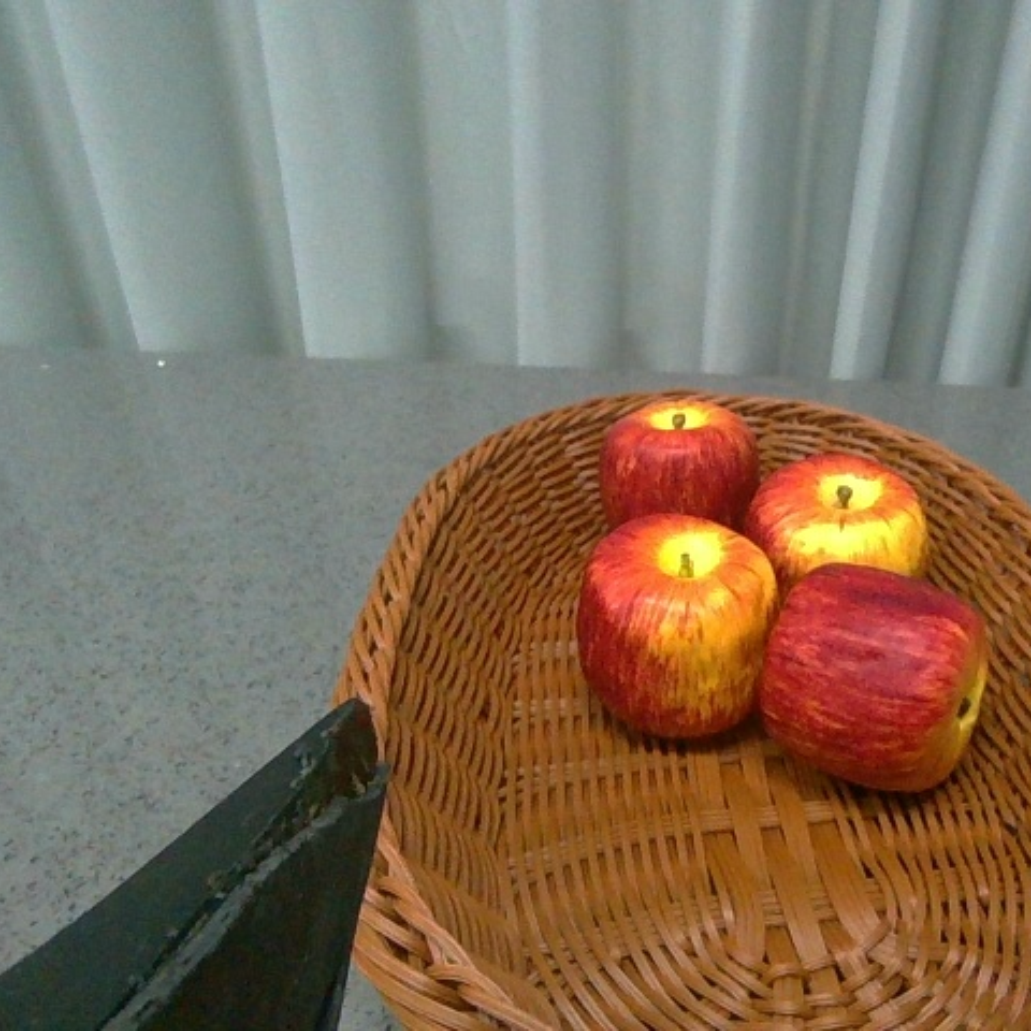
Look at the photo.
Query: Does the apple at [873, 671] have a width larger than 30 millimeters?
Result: Yes
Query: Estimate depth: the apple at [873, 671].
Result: 242 millimeters
